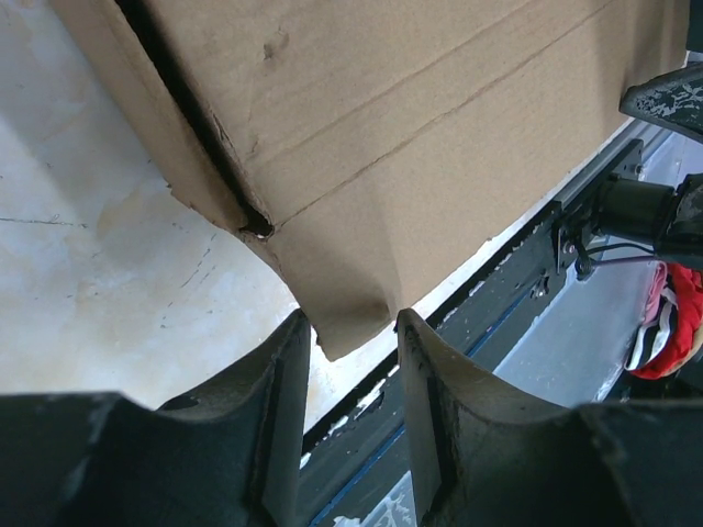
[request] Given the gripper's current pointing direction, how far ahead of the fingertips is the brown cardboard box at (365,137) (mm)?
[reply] 22
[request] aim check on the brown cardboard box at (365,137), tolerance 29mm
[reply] no
